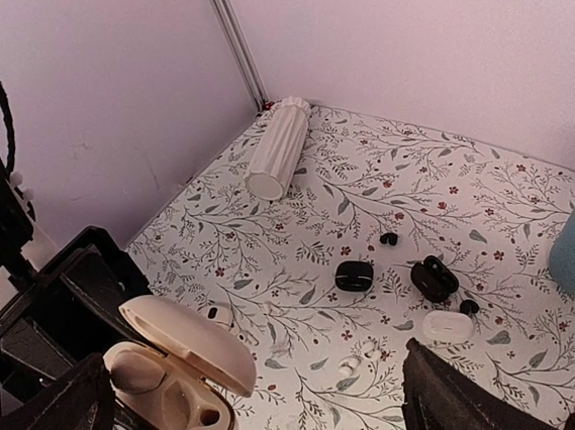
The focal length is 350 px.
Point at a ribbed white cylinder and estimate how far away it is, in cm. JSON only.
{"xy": [270, 170], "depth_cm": 58.5}
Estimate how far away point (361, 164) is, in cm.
62.0
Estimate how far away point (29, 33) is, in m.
0.476
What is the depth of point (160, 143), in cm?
75.6
